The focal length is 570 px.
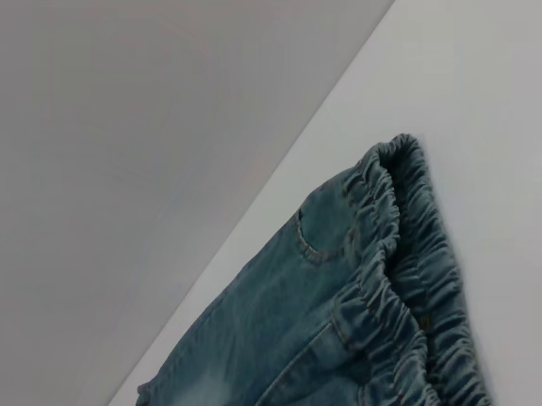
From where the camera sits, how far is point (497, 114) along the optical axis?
0.999 feet

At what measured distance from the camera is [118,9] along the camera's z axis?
1.506ft

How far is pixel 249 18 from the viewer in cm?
47.0

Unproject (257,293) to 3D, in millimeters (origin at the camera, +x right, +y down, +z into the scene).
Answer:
(-11, 77, 483)

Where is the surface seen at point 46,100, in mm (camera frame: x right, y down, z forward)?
(-199, -91, 514)

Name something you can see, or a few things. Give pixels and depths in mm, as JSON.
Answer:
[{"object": "waist", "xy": [414, 294], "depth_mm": 294}]

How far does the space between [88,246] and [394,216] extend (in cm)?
42.1

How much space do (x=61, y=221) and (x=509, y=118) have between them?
18.62 inches

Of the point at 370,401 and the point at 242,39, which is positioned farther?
the point at 242,39

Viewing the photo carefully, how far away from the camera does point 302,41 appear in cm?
48.8

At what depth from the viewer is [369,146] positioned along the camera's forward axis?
0.422m

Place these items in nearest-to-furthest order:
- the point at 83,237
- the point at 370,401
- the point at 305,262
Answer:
1. the point at 370,401
2. the point at 305,262
3. the point at 83,237

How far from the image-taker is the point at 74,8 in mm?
458

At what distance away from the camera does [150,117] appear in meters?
0.531

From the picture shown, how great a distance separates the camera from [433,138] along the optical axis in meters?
0.350

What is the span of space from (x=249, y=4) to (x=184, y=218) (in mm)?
247

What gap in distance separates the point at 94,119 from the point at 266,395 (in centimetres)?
31.0

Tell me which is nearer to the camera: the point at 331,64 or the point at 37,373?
the point at 331,64
